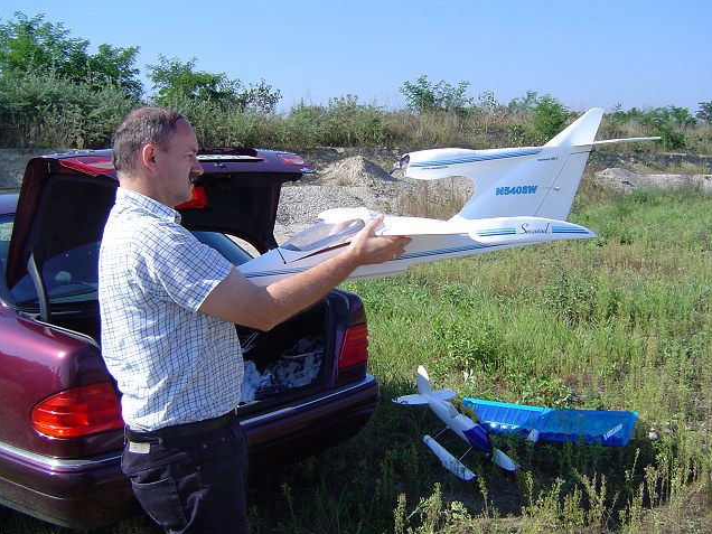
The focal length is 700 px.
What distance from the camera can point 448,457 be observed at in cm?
406

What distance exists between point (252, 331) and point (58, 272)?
112 centimetres

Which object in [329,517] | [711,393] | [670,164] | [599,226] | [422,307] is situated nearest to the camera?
[329,517]

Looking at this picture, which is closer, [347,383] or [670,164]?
[347,383]

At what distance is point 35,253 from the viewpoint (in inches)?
130

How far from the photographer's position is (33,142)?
15080 millimetres

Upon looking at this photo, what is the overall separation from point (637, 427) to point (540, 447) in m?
0.68

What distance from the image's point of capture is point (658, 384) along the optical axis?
495cm

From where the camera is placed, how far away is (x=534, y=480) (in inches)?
156

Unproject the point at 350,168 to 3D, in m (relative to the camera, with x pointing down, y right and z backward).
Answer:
(-2.44, -0.12, -17.36)

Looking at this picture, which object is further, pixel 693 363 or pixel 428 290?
pixel 428 290

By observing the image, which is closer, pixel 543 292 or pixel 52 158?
pixel 52 158

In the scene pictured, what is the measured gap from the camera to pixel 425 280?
8.32 meters

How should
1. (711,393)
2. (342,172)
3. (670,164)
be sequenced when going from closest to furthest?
(711,393) → (342,172) → (670,164)

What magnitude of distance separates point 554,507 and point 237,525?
1.82m

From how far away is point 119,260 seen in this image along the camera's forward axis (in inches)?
79.7

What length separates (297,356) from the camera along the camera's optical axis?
398 centimetres

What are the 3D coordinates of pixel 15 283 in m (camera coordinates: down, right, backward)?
(0.08, -1.66, -3.40)

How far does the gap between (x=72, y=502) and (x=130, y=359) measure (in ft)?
3.46

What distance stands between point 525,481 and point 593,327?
9.34 feet

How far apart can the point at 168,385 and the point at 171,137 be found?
2.41ft

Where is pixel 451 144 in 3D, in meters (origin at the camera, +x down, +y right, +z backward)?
(-3.85, 3.02, -22.08)

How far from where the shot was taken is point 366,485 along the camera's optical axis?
3899 millimetres
